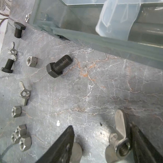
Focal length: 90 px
camera depth of the surface at (64,76): 175 millimetres
sensor-to-bench near (108,87) distance: 113 millimetres
the surface at (88,122)-to-surface at (4,152) depth gap: 189 millimetres
the surface at (23,69) depth (from camera): 298 millimetres
depth to the surface at (24,134): 242 millimetres
the surface at (119,93) distance to camera: 103 millimetres
estimated depth of the surface at (75,87): 152 millimetres
